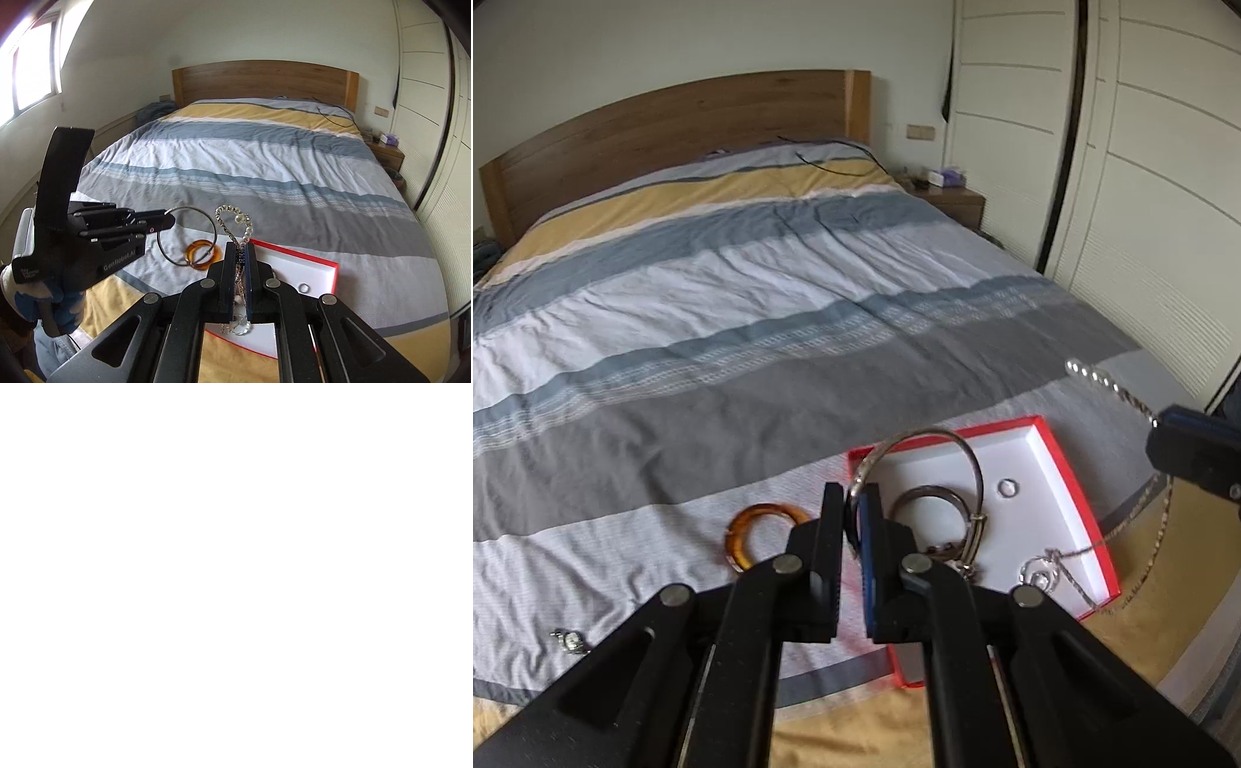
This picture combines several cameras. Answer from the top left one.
depth of the box at pixel x=321, y=266 (cm): 32.3
depth at the wooden headboard at pixel x=265, y=82 (cm): 139.1
farther from camera (pixel x=304, y=130 vs pixel x=189, y=291): pixel x=304, y=130
the wooden headboard at pixel x=265, y=82 to the box at pixel x=321, y=266 dist (cm): 161.3
measured depth of pixel x=107, y=272 (cm): 8.6
